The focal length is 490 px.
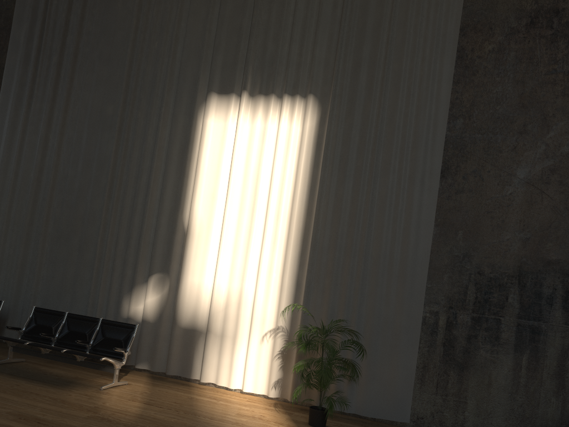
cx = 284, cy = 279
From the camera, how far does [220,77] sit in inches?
296

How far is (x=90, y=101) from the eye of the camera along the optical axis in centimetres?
816

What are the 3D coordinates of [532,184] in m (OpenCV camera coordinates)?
(3.19, -1.23, 6.30)

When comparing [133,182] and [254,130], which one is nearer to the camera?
[254,130]

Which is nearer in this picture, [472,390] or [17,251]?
[472,390]

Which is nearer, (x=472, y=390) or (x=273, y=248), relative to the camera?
(x=472, y=390)

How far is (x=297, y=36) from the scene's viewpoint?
7191 millimetres

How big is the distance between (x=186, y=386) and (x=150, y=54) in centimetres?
531

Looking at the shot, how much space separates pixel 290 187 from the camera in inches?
279

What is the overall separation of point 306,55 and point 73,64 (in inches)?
161

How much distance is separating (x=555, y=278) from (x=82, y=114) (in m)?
7.62

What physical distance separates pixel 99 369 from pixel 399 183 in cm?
477

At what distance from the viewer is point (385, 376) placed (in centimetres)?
652

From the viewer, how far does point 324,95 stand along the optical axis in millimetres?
7040

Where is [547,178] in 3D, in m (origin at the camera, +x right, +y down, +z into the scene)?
(3.36, -1.29, 6.26)

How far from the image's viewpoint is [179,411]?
5730 mm

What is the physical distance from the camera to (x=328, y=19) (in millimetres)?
7092

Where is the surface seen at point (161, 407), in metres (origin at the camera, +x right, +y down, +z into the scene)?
(-1.46, 1.52, 5.82)

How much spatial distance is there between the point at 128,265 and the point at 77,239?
1.11 meters

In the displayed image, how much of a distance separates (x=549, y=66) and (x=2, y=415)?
756 cm

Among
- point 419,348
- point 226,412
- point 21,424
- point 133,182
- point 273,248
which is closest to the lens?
point 21,424

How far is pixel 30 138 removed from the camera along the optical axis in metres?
8.46

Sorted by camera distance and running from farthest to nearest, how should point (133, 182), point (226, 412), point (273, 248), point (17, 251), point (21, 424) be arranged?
point (17, 251)
point (133, 182)
point (273, 248)
point (226, 412)
point (21, 424)
